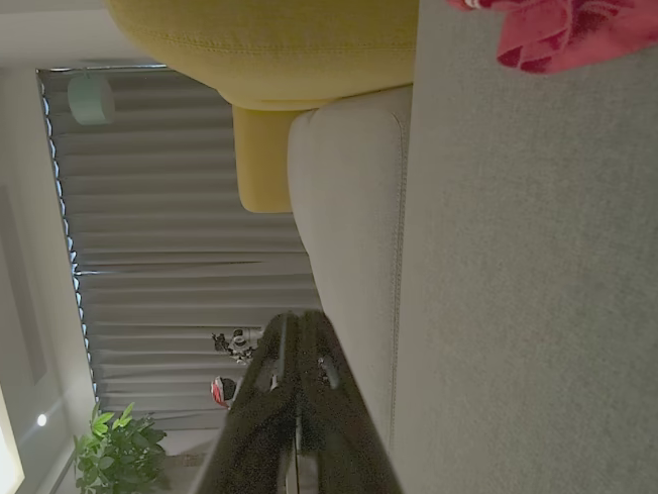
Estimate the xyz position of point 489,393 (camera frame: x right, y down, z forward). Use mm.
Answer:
(80, 74, 249)

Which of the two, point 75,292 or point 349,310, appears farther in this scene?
point 75,292

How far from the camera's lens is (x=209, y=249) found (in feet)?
12.932

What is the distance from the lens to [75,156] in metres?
3.690

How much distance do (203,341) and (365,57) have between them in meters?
3.847

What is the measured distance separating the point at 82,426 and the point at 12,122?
2601 millimetres

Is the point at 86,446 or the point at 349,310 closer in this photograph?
the point at 349,310

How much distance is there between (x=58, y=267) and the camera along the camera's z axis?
3820 mm

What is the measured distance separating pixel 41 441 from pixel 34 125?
8.103 feet

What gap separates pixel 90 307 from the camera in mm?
3961

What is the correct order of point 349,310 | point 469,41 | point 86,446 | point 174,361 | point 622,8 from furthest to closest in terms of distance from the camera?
point 174,361
point 86,446
point 349,310
point 469,41
point 622,8

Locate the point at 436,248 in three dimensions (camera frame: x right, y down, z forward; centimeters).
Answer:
(6.9, 0.1, 32.8)

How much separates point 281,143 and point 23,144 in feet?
6.903

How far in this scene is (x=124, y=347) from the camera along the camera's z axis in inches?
159.90

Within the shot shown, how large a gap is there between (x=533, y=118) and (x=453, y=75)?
3.93 inches

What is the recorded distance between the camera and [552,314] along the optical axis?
0.199m

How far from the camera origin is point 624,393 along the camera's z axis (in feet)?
0.537

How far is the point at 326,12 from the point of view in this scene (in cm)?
50.7

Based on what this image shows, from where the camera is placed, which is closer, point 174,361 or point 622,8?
point 622,8

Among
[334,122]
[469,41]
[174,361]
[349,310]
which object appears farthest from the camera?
[174,361]

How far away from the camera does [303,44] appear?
0.525 m

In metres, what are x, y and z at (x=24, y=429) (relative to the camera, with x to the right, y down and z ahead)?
(-2.306, 1.381, 3.497)

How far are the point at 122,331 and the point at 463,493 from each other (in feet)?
13.785
